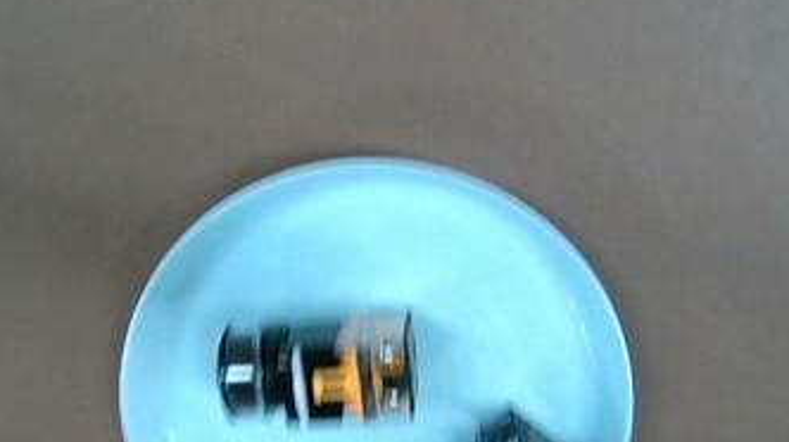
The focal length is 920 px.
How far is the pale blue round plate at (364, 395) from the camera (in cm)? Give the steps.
Physical size: about 18.6 cm
Edges: (120, 395), (633, 395)
Apparent size = 633 - 120 = 513 px
Distance = focal length * physical size / apparent size = 920 * 18.6 / 513 = 33.4 cm
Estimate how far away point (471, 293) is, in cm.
33.5
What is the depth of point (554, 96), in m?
0.313
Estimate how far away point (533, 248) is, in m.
0.325
